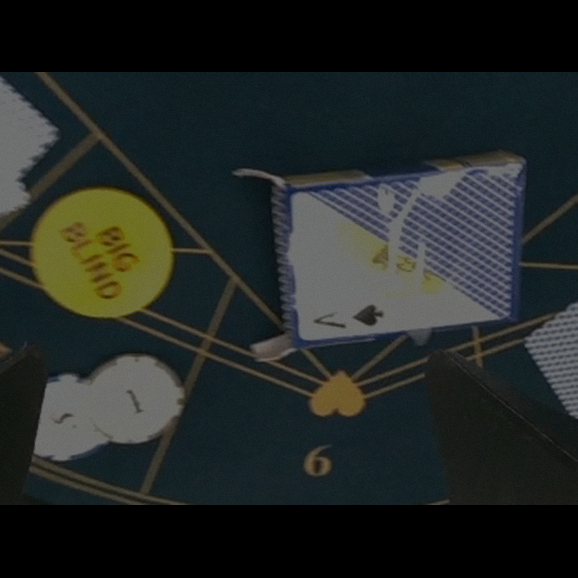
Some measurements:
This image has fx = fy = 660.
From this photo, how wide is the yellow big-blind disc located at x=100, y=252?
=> around 2.1 inches
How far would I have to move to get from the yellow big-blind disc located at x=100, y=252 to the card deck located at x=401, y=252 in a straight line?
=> around 4.5 inches
